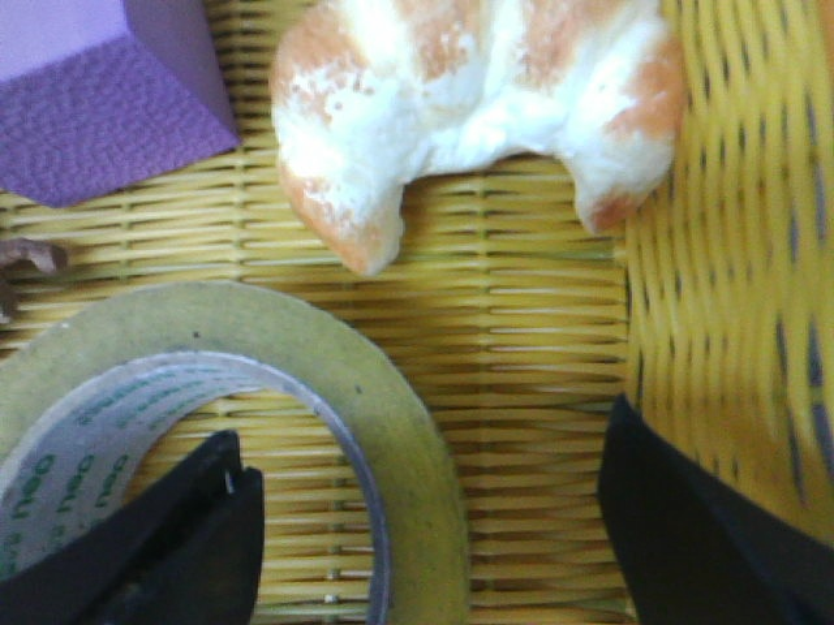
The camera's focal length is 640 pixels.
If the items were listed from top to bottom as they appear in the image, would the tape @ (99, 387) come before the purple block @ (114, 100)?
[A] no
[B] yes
A
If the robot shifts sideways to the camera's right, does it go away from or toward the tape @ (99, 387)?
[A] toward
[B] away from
B
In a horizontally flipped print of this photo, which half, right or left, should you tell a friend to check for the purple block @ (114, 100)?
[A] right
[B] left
A
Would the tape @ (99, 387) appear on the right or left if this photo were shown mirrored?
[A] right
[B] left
A
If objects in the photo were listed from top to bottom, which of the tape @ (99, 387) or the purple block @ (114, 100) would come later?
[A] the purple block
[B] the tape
B
